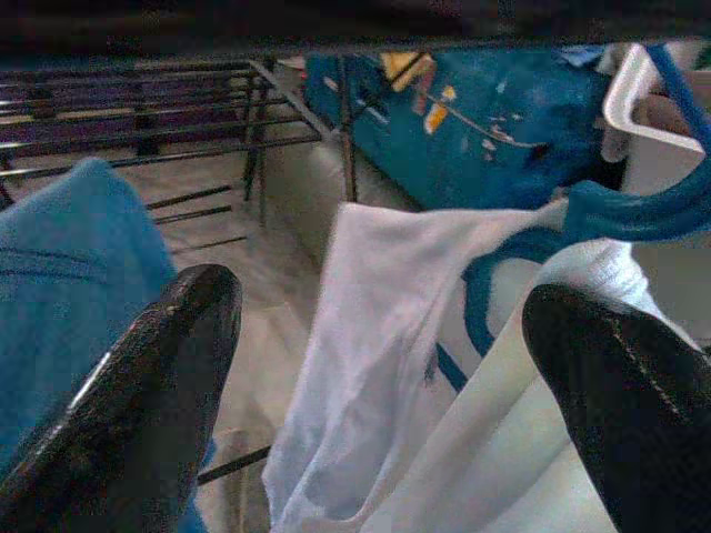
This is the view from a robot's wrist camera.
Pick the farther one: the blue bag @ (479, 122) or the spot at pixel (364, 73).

The spot at pixel (364, 73).

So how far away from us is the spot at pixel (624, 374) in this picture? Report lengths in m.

0.069 m.

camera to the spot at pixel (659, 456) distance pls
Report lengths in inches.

2.4 in.

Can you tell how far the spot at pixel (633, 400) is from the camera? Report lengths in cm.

6.7 cm.

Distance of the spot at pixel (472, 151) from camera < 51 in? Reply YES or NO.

YES.

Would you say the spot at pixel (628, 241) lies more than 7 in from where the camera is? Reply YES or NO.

NO.

